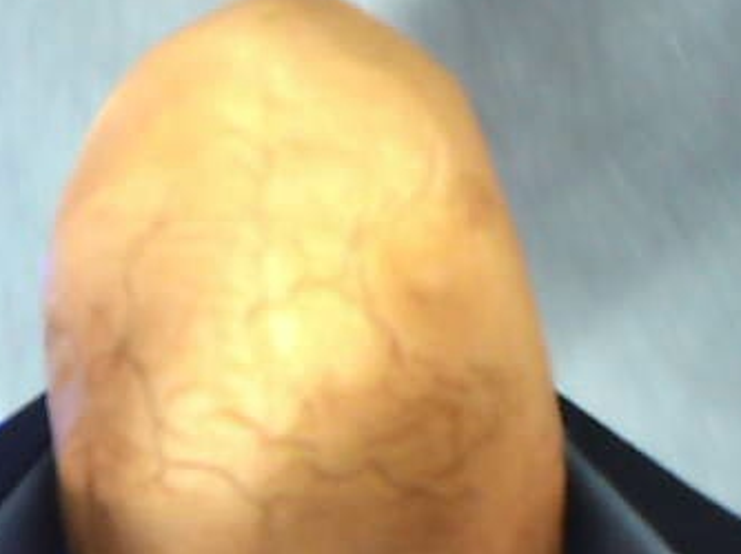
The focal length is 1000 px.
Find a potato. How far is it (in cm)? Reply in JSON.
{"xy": [300, 397], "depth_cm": 8.1}
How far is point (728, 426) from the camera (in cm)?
22.4
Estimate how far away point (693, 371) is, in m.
0.221
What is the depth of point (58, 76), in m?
0.204
